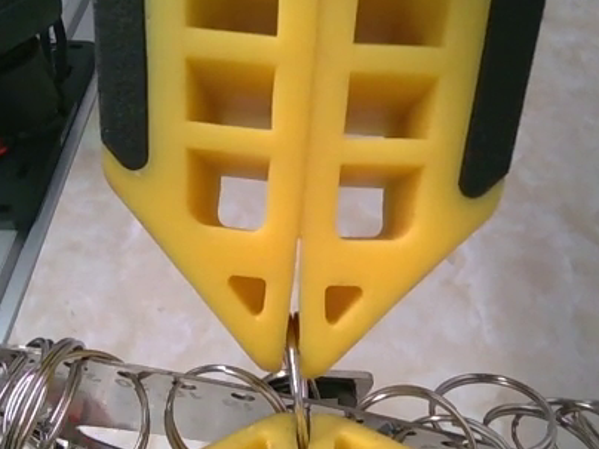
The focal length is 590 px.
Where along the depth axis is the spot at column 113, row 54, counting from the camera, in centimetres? 7 centimetres
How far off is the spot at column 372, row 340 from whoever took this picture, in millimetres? 333 millimetres
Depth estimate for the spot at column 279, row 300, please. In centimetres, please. 8 centimetres
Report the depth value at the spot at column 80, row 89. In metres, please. 0.46 metres
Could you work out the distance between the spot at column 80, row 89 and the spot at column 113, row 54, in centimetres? 43 centimetres
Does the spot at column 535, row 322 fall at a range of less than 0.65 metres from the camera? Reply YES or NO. YES
